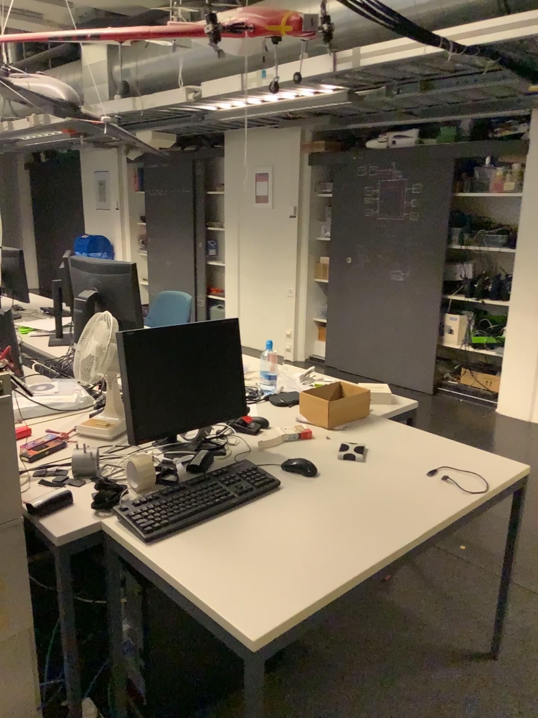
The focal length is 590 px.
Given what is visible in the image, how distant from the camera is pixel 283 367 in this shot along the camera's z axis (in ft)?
9.05

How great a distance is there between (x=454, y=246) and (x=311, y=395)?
2.90 metres

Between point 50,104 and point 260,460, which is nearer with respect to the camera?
point 260,460

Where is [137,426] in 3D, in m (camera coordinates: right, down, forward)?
(-0.40, 0.23, 1.81)

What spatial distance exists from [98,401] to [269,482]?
80 centimetres

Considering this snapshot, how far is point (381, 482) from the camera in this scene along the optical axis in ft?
5.84

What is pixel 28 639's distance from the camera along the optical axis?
169cm

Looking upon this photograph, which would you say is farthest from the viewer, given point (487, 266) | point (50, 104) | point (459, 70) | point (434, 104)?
point (487, 266)

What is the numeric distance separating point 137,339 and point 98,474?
1.34 feet

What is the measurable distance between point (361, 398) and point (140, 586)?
107cm

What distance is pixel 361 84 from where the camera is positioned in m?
3.04

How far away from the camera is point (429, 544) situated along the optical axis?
5.21 feet

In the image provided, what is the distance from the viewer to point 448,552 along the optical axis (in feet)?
8.89

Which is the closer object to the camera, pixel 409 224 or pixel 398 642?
pixel 398 642

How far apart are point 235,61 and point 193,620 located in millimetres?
1867

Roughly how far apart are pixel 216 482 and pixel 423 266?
12.2 ft

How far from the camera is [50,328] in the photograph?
11.9 ft

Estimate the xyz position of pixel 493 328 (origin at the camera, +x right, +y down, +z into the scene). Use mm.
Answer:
(1751, -178, 4625)

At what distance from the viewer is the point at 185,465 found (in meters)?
1.84

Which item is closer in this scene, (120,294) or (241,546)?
(241,546)

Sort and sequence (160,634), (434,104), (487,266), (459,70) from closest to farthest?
(160,634) < (459,70) < (434,104) < (487,266)

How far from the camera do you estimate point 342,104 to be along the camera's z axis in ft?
11.3

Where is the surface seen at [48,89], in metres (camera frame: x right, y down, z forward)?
(-1.09, -1.29, 2.94)
